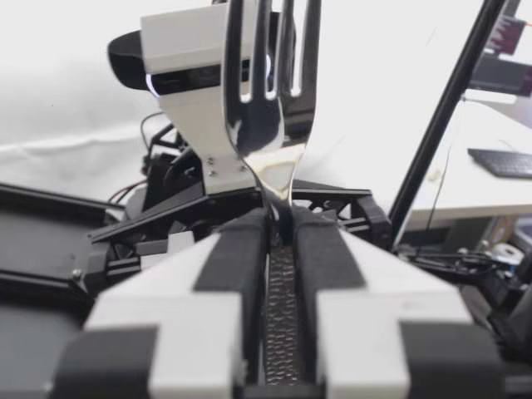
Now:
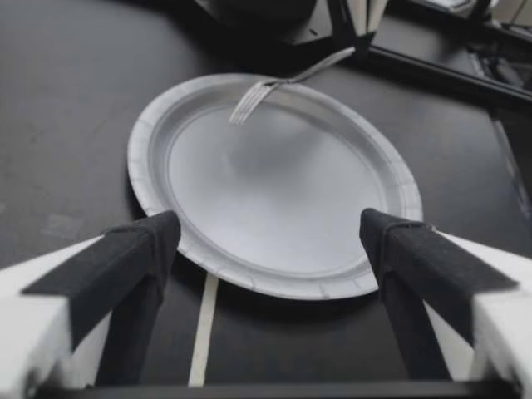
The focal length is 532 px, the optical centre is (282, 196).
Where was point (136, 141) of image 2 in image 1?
out of view
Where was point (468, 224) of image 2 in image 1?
out of view
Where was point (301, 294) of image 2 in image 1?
out of view
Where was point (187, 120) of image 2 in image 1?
out of view
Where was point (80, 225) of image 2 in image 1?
out of view
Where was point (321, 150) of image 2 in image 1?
out of view
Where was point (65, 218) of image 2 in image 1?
out of view
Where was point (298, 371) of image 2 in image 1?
out of view
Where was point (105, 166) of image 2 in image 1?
out of view
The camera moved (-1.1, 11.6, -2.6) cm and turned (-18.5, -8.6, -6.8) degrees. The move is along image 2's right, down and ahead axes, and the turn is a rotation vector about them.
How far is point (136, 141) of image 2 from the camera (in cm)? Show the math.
Same point in image 1: out of view, so can't triangulate
Depth by eye ≈ 40.3 cm
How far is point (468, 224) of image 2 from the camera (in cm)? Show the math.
Same point in image 1: out of view, so can't triangulate
Depth by eye ≈ 48.7 cm
